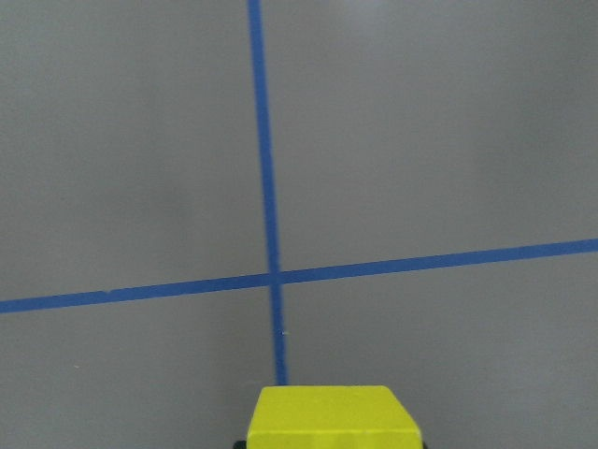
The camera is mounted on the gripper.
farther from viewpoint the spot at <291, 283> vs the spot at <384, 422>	the spot at <291, 283>
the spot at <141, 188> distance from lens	343 millimetres
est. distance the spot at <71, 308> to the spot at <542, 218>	381 millimetres
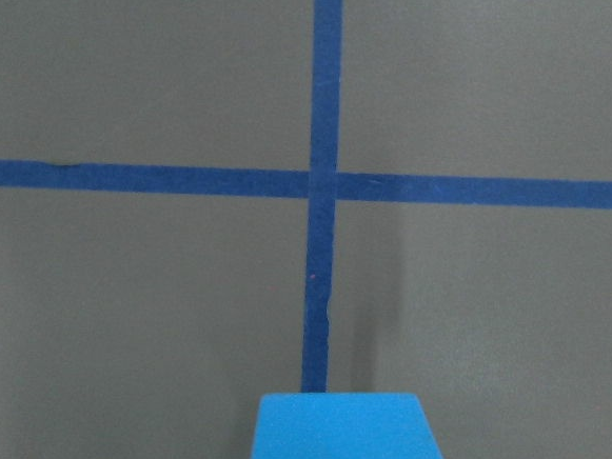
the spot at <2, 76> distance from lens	172 millimetres
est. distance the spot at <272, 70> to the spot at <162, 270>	84 millimetres
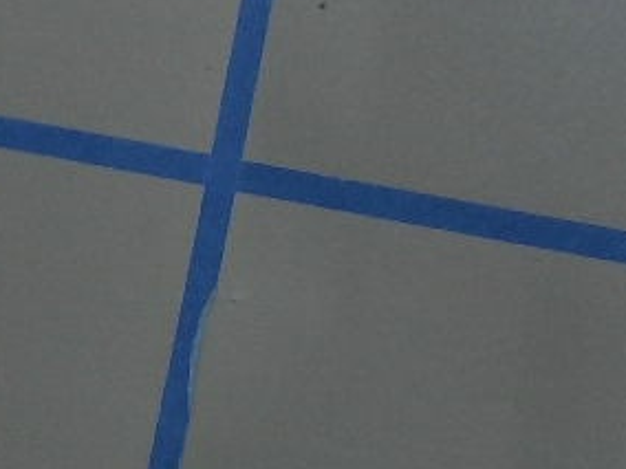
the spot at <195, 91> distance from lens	340 millimetres
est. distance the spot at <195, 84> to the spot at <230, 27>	22 millimetres
